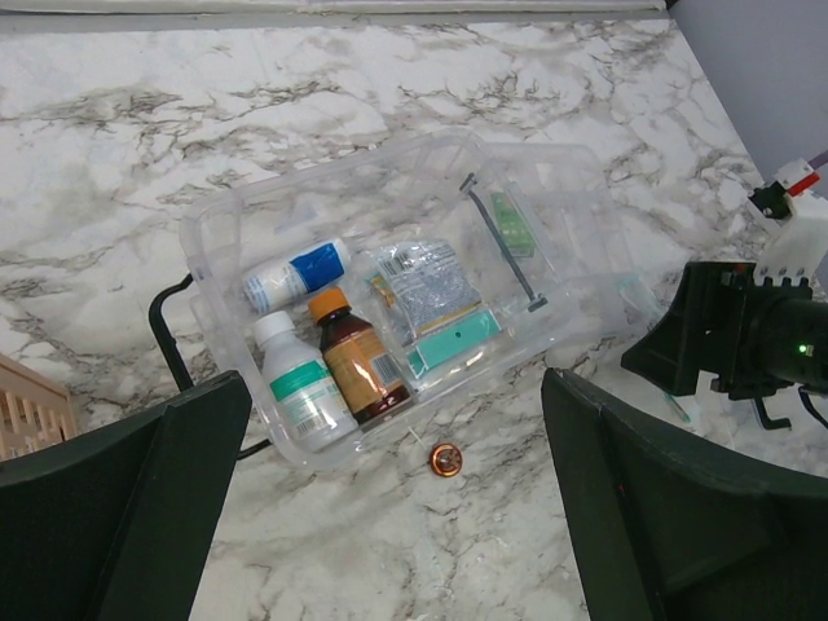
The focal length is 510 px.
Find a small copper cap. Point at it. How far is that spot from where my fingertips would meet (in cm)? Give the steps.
Where the fingertips would meet: pixel (394, 380), depth ≈ 14.9 cm
Small copper cap: pixel (446, 458), depth ≈ 39.9 cm
Forward = object depth − fingertip depth = 39.9 − 14.9 = 25.0 cm
Right of the fingertips ≈ 2.9 cm
Down from the fingertips ≈ 9.3 cm
Total distance = √(forward² + right² + down²) = √(25.0² + 2.9² + 9.3²) = 26.8 cm
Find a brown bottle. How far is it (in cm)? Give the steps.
Position in the image: (356, 366)
Edges: (320, 293), (385, 411)
Size in the image = √((385 − 320)² + (411 − 293)²) = 135 px
True size ≈ 9.9 cm
Depth = focal length × true size ÷ size in the image = 510 × 9.9 ÷ 135 = 37.4 cm
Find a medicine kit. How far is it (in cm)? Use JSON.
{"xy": [390, 277], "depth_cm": 38.9}
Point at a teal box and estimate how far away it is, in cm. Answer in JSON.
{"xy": [453, 344], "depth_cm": 39.6}
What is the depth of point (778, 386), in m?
0.378
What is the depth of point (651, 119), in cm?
62.0
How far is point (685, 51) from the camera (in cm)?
69.3
